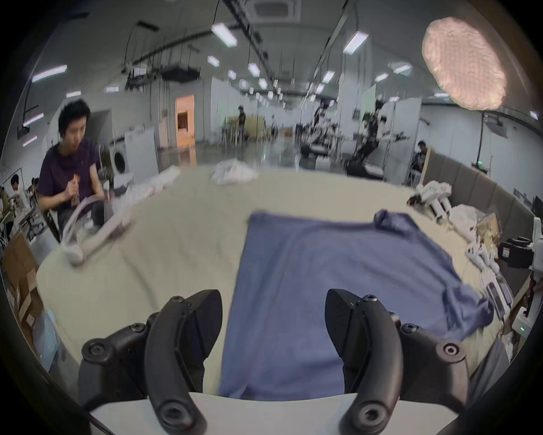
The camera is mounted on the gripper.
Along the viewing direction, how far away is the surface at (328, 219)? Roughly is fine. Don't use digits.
Forty-nine centimetres.

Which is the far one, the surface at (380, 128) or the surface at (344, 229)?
The surface at (380, 128).

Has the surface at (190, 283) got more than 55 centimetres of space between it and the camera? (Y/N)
N.

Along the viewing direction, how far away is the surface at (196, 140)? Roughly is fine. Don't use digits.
Six hundred two centimetres.

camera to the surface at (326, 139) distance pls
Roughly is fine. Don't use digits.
Three hundred eighty centimetres.

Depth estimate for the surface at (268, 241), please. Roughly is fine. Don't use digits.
Thirty-nine centimetres.

